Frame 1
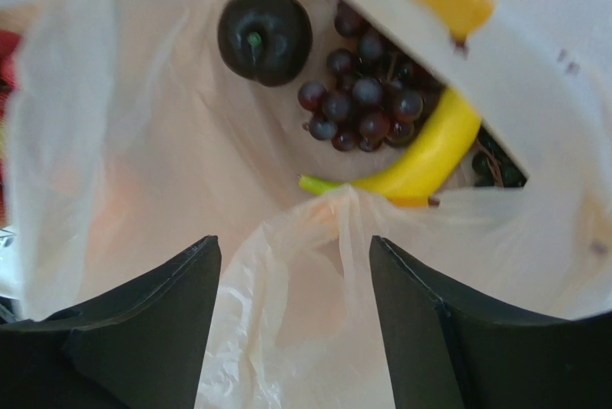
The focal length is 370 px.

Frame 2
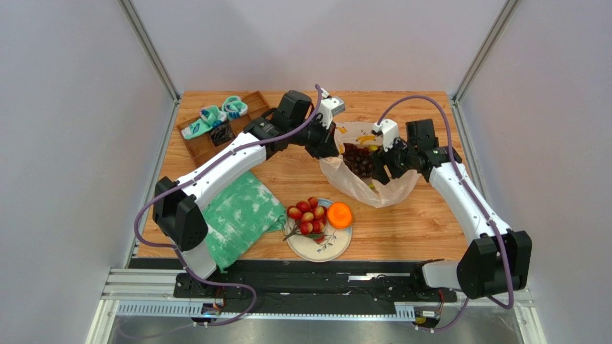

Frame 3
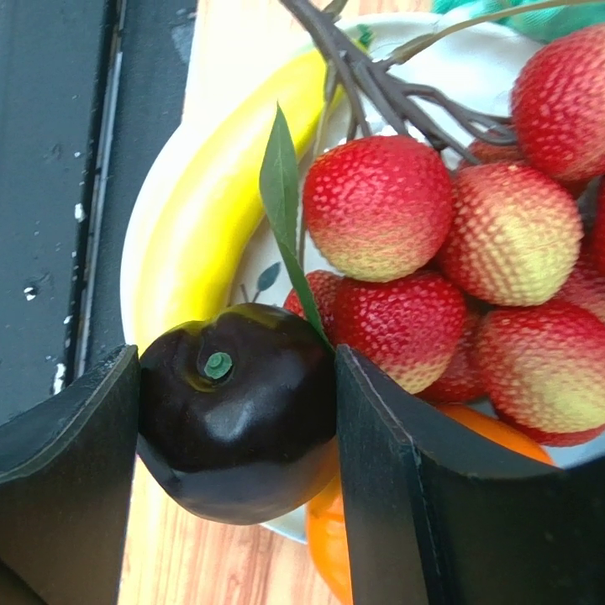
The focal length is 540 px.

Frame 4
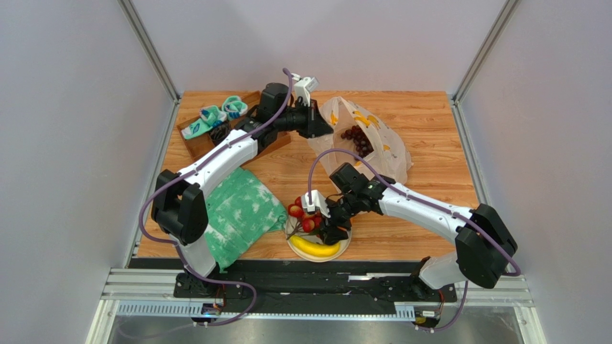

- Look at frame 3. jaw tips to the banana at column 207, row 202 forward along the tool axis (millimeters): 67
